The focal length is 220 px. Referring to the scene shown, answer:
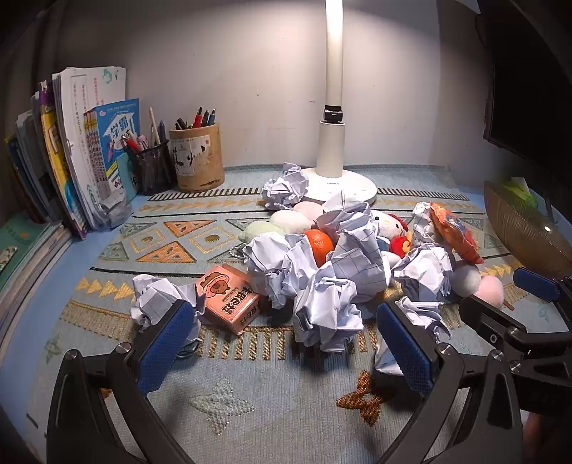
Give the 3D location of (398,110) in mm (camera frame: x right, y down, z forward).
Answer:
(247, -275, 367)

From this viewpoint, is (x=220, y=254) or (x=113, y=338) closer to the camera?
(x=113, y=338)

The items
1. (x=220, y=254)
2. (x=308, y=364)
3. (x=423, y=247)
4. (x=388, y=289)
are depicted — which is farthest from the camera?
(x=220, y=254)

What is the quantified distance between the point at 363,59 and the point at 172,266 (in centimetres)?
48.8

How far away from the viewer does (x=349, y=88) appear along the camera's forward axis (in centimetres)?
34.9

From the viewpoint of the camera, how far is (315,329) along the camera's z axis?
13.3 centimetres

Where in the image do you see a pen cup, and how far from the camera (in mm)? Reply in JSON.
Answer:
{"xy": [195, 157], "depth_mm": 342}

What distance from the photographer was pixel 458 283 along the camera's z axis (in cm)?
16.7

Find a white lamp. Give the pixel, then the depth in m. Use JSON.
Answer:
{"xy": [334, 143], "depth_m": 0.346}

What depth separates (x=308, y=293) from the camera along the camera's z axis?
13.6 centimetres

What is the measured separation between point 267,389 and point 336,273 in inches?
3.93

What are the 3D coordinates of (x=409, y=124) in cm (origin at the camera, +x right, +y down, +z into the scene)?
(27.9, -25.4, 38.2)

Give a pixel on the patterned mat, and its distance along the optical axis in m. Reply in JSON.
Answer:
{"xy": [228, 389], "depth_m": 0.123}

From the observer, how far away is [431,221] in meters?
0.18

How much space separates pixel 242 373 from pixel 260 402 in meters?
0.03

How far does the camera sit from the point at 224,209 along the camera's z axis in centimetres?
32.4

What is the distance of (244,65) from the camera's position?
320mm

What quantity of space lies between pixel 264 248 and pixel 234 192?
23.5cm

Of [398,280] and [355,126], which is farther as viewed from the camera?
[355,126]

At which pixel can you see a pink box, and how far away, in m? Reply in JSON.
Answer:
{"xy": [228, 298], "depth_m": 0.166}

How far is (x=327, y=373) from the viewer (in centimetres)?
13.3
